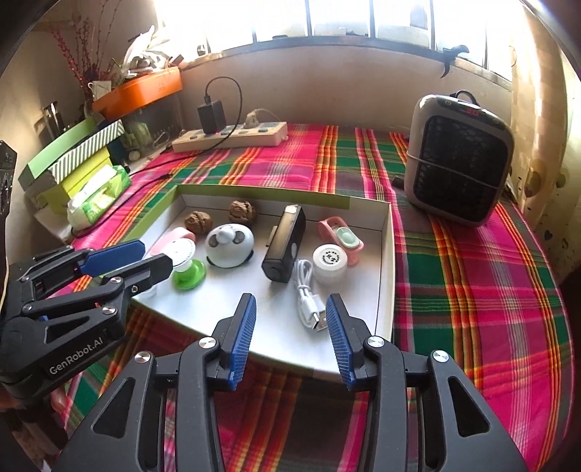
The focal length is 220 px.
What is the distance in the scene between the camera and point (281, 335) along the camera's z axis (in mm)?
149

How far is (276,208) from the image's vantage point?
0.227 m

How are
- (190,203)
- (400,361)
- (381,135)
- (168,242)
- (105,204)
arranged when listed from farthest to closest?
(381,135), (105,204), (190,203), (168,242), (400,361)

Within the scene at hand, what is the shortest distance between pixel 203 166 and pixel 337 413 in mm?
389

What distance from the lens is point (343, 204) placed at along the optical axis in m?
0.200

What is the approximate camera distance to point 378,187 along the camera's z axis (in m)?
0.259

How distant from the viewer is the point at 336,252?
0.171 metres

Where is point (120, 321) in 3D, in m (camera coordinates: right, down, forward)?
(-0.076, 0.035, 0.076)

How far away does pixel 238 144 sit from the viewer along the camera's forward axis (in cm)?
38.9

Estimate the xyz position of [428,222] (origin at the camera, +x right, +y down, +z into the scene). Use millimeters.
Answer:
(155, -23, 212)

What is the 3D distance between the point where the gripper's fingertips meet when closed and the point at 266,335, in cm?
3.9

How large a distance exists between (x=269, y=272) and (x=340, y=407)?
112mm

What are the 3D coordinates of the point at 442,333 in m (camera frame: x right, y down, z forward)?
(0.117, 0.069, 0.131)

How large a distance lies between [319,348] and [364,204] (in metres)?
0.127

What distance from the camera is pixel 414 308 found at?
0.150m

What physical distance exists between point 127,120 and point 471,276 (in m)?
0.718

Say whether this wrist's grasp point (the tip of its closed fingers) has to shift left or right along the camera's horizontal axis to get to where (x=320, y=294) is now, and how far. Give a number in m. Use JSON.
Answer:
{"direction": "right", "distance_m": 0.024}

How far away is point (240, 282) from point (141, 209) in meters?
0.226

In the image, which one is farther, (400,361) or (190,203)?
(190,203)

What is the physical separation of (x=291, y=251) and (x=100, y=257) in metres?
0.151

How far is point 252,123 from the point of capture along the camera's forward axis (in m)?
0.396

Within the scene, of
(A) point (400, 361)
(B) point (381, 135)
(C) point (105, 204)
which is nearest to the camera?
(A) point (400, 361)

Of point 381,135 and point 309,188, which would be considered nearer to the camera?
point 309,188

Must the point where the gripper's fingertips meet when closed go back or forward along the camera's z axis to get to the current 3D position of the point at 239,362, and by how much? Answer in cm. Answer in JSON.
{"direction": "back", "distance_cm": 5.3}

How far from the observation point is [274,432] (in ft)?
0.336

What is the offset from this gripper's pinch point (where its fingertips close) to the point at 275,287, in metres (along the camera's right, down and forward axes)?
(-0.011, -0.002, 0.048)

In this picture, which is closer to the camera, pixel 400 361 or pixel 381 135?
pixel 400 361
